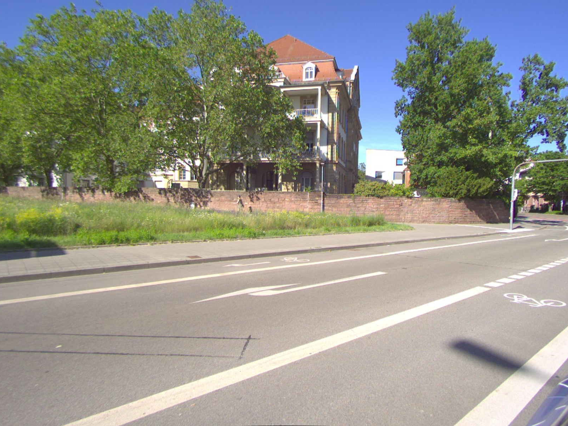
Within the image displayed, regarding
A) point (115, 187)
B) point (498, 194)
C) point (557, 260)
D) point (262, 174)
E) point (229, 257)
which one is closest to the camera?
point (229, 257)

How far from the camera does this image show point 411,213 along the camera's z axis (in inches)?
1201

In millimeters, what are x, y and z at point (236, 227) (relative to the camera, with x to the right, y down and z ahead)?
(-2067, 600, 15487)

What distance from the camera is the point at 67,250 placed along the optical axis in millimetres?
9858

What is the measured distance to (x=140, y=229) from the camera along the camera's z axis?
12308 millimetres

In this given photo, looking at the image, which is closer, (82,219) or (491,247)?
(82,219)

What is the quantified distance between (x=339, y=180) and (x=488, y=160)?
59.4ft

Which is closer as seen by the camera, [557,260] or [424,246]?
[557,260]

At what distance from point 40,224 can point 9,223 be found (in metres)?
0.76

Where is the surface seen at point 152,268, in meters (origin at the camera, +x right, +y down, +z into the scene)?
(-3.16, 1.28, 8.53)

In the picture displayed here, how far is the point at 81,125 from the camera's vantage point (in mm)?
36388

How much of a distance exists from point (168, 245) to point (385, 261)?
6791 millimetres

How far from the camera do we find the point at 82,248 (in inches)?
402

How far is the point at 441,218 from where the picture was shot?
31370mm

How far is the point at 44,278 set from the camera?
23.9 ft

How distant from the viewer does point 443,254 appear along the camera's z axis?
38.7 feet

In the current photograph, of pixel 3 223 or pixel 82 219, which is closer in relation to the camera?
pixel 3 223

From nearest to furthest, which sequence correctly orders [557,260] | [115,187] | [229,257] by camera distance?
[229,257] < [557,260] < [115,187]

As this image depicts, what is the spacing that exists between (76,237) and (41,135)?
33902mm

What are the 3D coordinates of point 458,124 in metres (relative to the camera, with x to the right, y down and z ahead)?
(15.93, -7.77, 31.91)

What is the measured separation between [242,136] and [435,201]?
1938 cm

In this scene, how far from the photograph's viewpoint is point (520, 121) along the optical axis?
31.6 metres

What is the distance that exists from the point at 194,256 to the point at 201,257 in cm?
21
